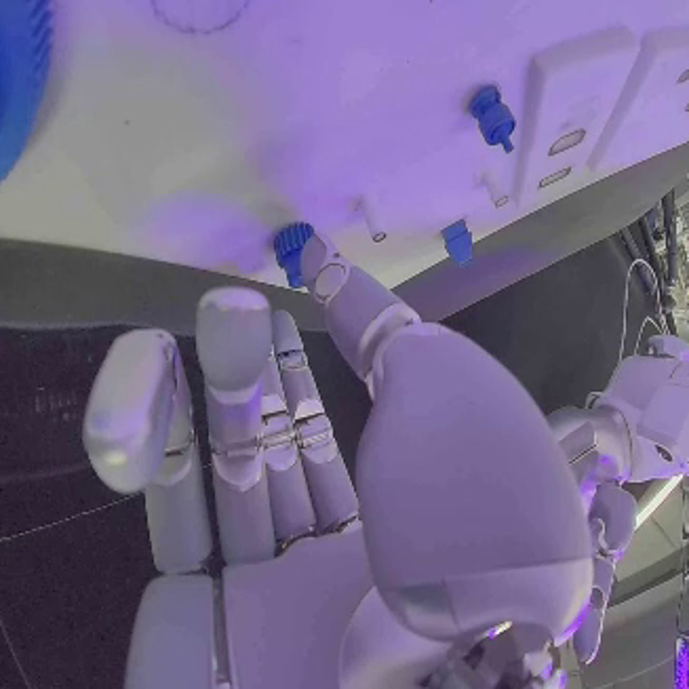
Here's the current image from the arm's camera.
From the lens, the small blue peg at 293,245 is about 13 centimetres away.
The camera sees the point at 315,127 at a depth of 9 centimetres.
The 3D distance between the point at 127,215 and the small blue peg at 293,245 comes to 7 centimetres.
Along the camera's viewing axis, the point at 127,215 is 8 centimetres out.
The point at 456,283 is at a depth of 37 centimetres.
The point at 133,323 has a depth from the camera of 15 centimetres.
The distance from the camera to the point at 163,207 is 9 centimetres.
